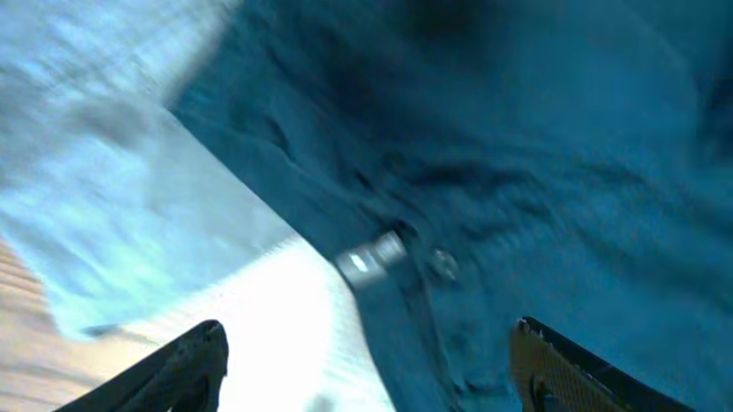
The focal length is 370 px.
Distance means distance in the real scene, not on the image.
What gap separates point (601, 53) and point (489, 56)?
0.298 feet

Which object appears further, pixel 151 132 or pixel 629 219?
pixel 629 219

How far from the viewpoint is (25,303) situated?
273 millimetres

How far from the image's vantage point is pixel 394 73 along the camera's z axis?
27.0 cm

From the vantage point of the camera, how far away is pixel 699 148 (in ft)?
0.980

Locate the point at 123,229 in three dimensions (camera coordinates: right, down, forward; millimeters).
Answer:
(-180, 17, 270)

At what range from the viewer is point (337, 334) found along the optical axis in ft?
0.956

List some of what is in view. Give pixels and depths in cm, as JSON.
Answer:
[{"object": "tag", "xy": [372, 258], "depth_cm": 28.8}]

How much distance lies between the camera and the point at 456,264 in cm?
29.3

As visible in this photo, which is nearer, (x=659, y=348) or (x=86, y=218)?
(x=86, y=218)

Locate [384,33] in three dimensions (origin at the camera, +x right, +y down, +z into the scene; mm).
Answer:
(11, -124, 266)

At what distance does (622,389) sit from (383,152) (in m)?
0.229

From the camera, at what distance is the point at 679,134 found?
0.297 meters

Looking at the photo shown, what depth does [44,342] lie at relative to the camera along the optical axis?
27.6cm

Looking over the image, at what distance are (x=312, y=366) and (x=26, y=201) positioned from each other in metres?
0.241

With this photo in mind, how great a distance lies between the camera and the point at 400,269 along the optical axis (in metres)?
0.291

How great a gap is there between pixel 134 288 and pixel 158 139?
0.114 metres
